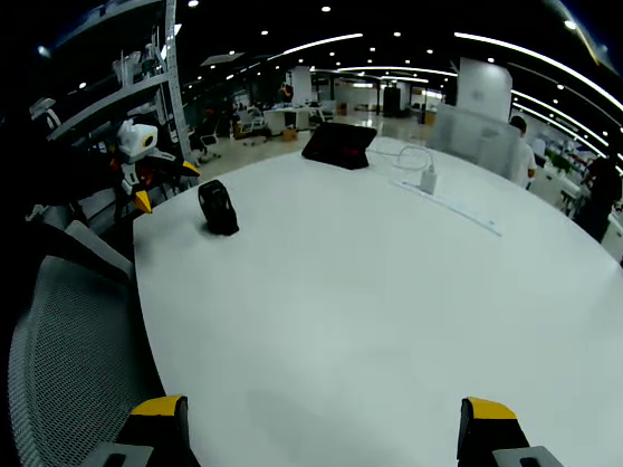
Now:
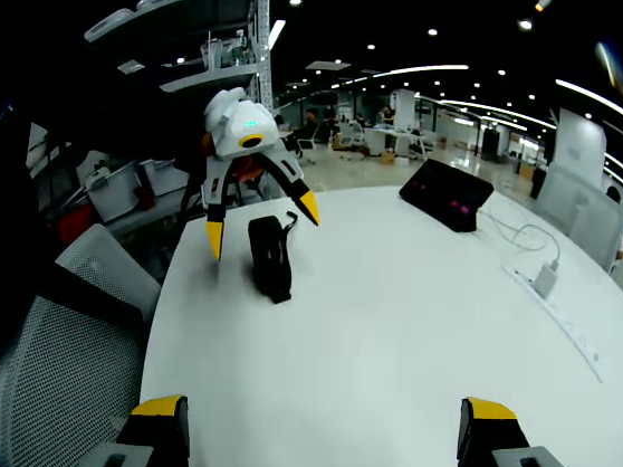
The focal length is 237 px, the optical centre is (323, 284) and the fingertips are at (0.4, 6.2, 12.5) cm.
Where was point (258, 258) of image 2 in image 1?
[211, 208]
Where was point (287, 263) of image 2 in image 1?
[232, 207]
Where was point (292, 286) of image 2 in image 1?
[238, 221]
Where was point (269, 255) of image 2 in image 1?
[219, 202]
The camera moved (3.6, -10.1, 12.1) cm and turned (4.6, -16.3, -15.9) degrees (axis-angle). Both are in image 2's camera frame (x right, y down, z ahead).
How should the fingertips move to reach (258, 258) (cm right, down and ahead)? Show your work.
In image 1: (211, 208)
Lens distortion: too large to triangulate
Estimated depth ≈ 28.9 cm
Right of the camera ≈ -8.2 cm
Down from the camera ≈ -3.3 cm
From the fingertips = (right, down, depth) − fingertips = (-8.2, -3.3, 28.9) − (0.4, 6.2, 12.5) = (-8.6, -9.5, 16.4) cm
If I closed now, would that point be between the fingertips? no
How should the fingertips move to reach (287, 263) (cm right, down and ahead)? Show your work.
In image 1: (232, 207)
Lens distortion: too large to triangulate
Estimated depth ≈ 30.1 cm
Right of the camera = (x − centre x) × depth ÷ focal length = (287 − 323) × 30.1 ÷ 237 = -4.6 cm
Down from the camera = (y − centre y) × depth ÷ focal length = (263 − 284) × 30.1 ÷ 237 = -2.7 cm
From the fingertips = (right, down, depth) − fingertips = (-4.6, -2.7, 30.1) − (0.4, 6.2, 12.5) = (-5.0, -8.9, 17.6) cm
If I closed now, would that point be between the fingertips? no
